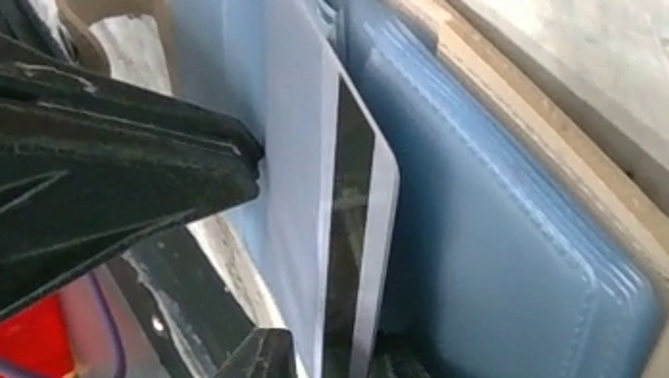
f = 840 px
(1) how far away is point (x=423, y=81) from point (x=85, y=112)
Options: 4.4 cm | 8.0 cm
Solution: 8.0 cm
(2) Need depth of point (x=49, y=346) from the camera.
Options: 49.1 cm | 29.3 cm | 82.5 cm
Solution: 82.5 cm
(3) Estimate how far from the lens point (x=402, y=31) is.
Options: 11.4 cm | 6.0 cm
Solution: 11.4 cm
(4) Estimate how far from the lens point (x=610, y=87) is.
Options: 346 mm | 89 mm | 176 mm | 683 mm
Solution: 89 mm
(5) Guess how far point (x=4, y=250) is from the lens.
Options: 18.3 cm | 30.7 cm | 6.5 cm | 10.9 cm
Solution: 18.3 cm
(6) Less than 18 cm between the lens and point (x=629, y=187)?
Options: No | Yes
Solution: Yes
